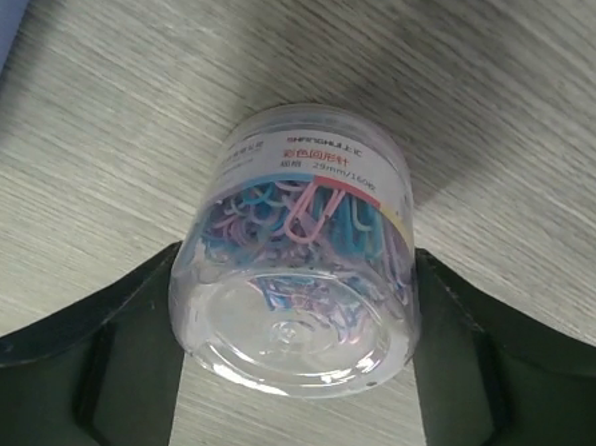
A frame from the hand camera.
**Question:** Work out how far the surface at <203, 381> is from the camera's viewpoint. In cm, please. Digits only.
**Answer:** 25.9

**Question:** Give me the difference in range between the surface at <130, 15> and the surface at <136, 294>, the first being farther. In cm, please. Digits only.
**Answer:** 2.8

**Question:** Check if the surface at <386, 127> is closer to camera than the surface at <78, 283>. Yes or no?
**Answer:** yes

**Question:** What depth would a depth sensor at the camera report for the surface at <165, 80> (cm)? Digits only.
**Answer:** 14.1

